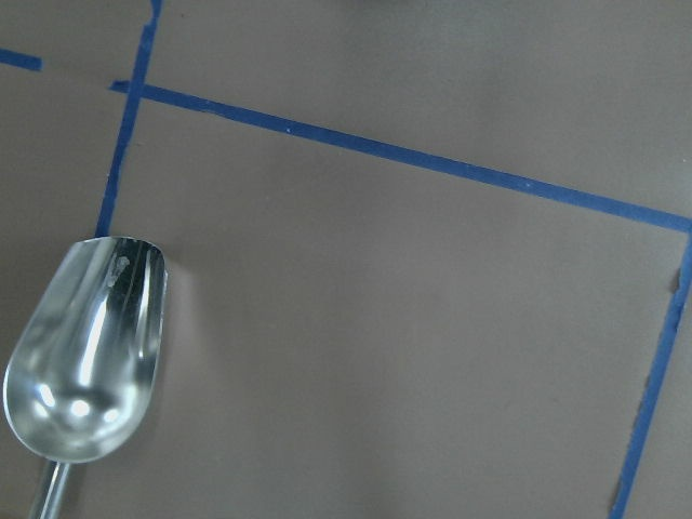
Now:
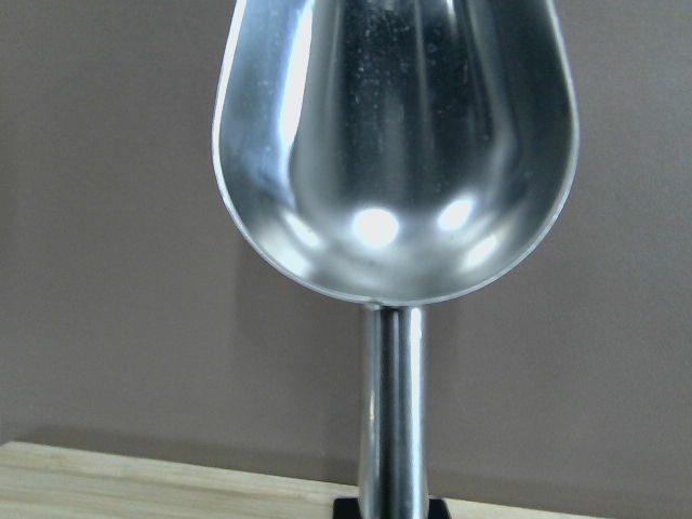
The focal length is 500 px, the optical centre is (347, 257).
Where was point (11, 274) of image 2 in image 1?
out of view
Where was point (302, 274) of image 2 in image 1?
moved
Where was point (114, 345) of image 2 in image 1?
out of view
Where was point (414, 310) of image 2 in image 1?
moved
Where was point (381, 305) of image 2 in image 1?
moved
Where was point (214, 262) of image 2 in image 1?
out of view
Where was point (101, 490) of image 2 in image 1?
out of view
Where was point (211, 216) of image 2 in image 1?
out of view
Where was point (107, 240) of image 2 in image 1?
out of view
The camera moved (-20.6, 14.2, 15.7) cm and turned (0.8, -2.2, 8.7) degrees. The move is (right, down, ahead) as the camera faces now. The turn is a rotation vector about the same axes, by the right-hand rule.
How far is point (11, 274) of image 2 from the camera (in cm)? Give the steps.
In image 1: out of view, so can't triangulate
Estimated depth: about 23.5 cm
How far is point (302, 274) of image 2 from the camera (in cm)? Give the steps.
In image 1: it moved, so can't triangulate
Estimated depth: about 14.4 cm
